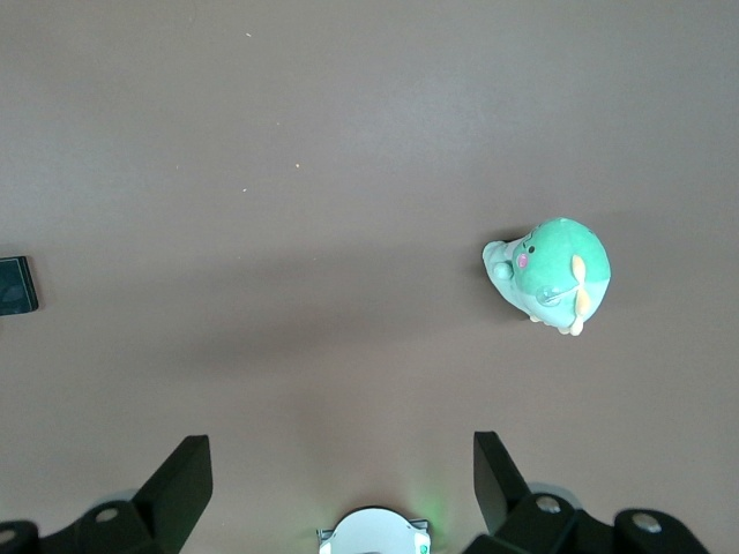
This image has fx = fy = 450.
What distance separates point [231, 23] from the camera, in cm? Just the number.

58.1

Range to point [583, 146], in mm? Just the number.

609

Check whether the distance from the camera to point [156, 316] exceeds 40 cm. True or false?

true

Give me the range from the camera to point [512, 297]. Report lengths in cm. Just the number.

58.0

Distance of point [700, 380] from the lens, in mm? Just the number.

683

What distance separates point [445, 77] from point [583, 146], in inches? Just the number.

8.3

